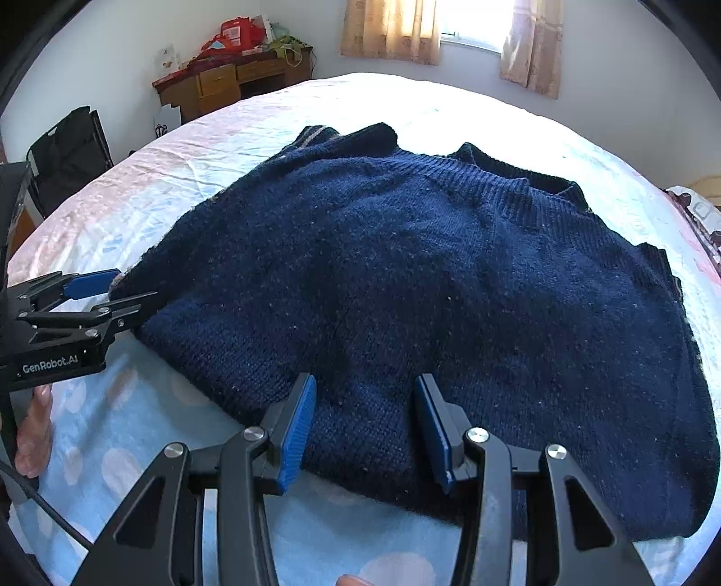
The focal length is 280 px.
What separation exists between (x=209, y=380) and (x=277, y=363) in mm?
34

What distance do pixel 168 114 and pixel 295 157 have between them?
1.919m

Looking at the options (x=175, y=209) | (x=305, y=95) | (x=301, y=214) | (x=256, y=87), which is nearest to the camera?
(x=301, y=214)

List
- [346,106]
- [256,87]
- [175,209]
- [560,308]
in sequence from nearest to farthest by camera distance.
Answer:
[560,308]
[175,209]
[346,106]
[256,87]

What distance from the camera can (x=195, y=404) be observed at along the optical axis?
110 millimetres

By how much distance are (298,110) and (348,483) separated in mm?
557

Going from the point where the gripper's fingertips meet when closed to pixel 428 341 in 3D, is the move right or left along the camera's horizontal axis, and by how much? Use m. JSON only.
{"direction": "right", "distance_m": 0.028}

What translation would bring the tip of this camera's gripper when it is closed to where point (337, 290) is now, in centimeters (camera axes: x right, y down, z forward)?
(-1.3, -4.6, 0.1)

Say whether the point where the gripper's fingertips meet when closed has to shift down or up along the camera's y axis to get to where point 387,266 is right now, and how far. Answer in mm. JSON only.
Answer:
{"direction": "up", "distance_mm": 58}

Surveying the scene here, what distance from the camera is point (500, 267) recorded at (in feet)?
0.458

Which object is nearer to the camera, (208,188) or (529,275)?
(529,275)

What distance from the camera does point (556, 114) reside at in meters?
1.107

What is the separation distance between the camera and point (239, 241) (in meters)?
0.151

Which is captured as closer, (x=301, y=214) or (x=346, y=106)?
(x=301, y=214)

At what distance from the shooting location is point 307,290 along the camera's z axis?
0.434 feet

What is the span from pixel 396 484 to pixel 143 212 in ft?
1.054

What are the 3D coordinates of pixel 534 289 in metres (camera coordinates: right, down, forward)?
(0.096, -0.011, 0.132)

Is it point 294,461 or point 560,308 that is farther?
point 560,308

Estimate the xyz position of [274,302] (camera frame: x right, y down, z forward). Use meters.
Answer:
(-0.043, -0.004, 0.130)

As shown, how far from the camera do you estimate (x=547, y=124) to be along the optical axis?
60.5cm

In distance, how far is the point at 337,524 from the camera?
0.082 metres

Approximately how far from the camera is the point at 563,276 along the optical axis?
0.138 m

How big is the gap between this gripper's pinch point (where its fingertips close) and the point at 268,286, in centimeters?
6.9

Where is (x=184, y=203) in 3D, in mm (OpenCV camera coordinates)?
(-174, -103, 213)

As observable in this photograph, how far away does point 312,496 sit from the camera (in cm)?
9.0

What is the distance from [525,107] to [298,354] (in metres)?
2.045

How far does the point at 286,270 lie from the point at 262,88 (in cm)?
218.3
